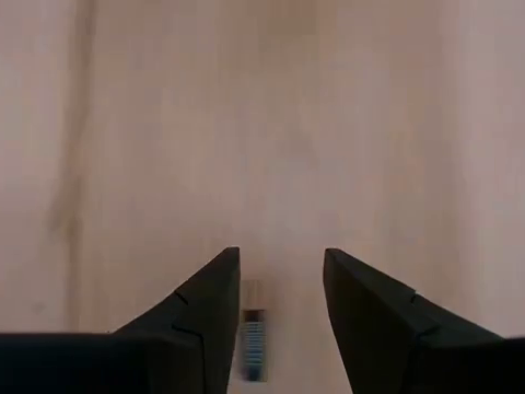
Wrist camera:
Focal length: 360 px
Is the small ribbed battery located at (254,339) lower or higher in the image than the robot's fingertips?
Lower
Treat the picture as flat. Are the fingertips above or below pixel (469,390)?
Above
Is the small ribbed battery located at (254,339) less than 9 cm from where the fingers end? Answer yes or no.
Yes
